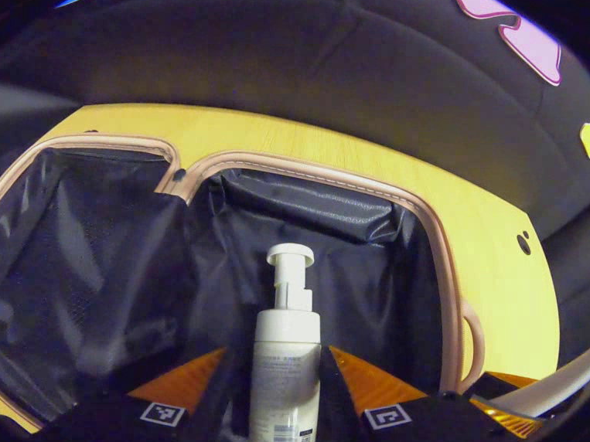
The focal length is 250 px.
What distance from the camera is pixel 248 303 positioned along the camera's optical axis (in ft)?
0.624

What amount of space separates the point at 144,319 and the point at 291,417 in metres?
0.110

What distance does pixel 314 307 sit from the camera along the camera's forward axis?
0.656 feet

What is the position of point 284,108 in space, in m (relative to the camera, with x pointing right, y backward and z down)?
(-0.014, -0.346, -0.195)

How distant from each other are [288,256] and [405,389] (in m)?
0.120

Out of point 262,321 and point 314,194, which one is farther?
point 314,194

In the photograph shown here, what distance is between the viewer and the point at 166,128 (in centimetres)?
32.1

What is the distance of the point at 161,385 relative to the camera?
75 millimetres

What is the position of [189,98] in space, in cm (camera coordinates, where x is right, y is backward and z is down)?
(-16.9, -33.7, -23.2)

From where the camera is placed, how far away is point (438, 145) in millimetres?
339

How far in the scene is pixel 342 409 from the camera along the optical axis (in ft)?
0.237

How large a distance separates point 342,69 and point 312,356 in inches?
13.00

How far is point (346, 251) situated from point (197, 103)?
34.9cm

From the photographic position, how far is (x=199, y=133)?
326mm

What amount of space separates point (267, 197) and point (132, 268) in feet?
0.439

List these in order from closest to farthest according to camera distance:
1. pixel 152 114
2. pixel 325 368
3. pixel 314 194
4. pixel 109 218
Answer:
pixel 325 368, pixel 109 218, pixel 314 194, pixel 152 114

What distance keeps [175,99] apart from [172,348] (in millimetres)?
405

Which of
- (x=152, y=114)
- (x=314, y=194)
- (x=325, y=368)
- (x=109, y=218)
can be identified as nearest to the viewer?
(x=325, y=368)

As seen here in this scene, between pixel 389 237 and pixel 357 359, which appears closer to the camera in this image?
pixel 357 359

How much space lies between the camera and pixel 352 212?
0.232m

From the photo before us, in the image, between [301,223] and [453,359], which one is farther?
[301,223]

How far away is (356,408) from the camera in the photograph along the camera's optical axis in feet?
0.220

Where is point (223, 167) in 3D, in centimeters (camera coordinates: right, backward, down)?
(-6.0, -20.5, -5.3)
